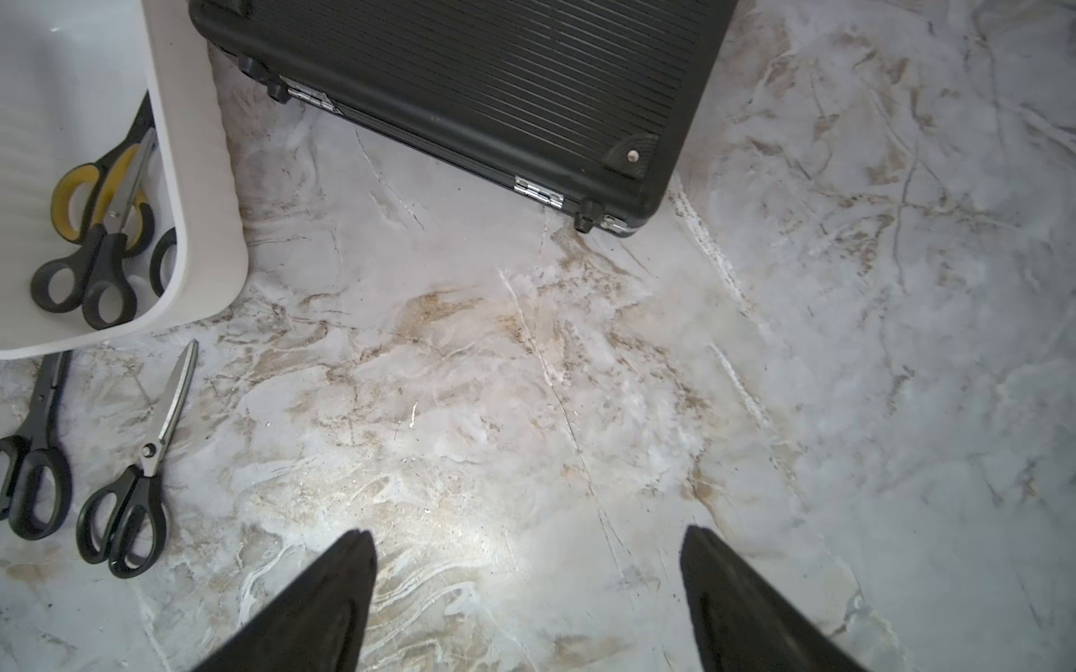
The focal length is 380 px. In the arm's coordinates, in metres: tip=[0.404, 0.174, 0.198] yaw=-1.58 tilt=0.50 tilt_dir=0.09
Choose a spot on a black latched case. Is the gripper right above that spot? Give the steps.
Black latched case: pixel (551, 94)
Where the gripper would land: (546, 416)
Error right in the picture ≈ 0.003 m
Error up in the picture ≈ 0.179 m
Picture right, in the arm's axes = (cos(yaw), sin(yaw)) = (cos(-1.58), sin(-1.58)) = (-0.009, -1.000)
Picture up, in the arm's axes = (-sin(yaw), cos(yaw)) = (1.000, -0.009)
Move = error right · picture right + error up · picture up = 0.003 · (-0.009, -1.000) + 0.179 · (1.000, -0.009) = (0.179, -0.005) m
New position = tip + move = (0.404, 0.174) + (0.179, -0.005) = (0.583, 0.169) m
Length of the move = √(0.179² + (-0.005)²) = 0.179 m
Lined up (within 0.02 m)? 0.179 ≥ 0.02, so no
